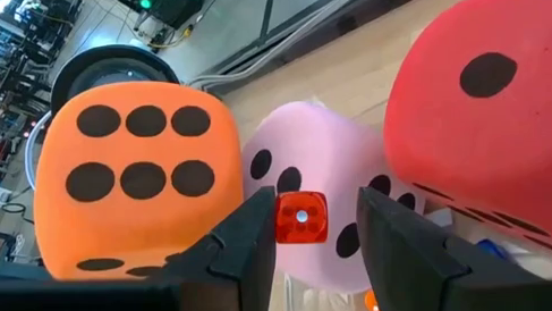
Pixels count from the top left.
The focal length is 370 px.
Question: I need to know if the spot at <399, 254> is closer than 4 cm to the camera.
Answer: Nope

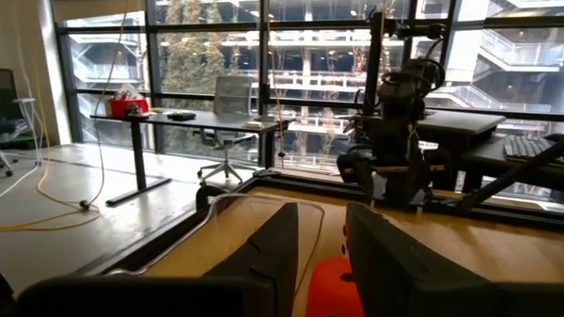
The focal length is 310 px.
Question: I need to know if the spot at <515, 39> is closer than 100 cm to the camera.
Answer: Nope

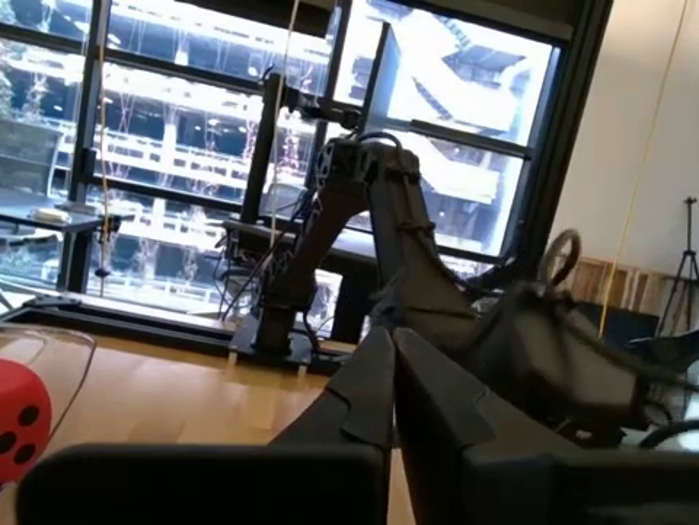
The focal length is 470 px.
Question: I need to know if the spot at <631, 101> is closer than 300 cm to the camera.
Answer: Yep

